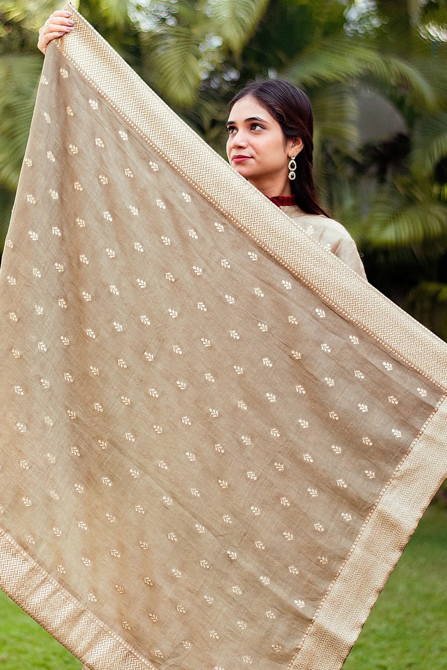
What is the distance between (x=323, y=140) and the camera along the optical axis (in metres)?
7.28

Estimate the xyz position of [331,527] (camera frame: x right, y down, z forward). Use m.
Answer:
(0.22, 0.39, 1.75)

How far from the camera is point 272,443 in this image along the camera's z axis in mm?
1759

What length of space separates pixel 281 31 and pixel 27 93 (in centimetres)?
188

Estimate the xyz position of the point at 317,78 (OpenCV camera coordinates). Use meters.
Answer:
(0.67, -1.84, 6.34)

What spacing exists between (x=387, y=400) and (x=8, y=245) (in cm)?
84

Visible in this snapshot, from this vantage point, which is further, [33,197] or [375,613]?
[375,613]

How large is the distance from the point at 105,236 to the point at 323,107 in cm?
495

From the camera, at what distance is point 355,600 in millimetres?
1739

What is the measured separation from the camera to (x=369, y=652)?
3.75 m

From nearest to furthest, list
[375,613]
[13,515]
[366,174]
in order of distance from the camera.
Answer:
[13,515] < [375,613] < [366,174]

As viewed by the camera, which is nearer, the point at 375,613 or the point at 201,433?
the point at 201,433

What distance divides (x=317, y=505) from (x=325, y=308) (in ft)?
1.33

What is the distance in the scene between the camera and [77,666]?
356cm

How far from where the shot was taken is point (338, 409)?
178cm

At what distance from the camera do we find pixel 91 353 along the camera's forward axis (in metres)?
1.77

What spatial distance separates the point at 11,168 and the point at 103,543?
4943 millimetres

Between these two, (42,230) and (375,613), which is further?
(375,613)

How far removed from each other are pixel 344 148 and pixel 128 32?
193cm

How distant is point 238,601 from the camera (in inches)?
67.5

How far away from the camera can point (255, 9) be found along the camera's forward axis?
5.81 m

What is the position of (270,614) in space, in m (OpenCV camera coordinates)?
(0.09, 0.56, 1.72)

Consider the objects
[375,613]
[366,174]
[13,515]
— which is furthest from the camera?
[366,174]
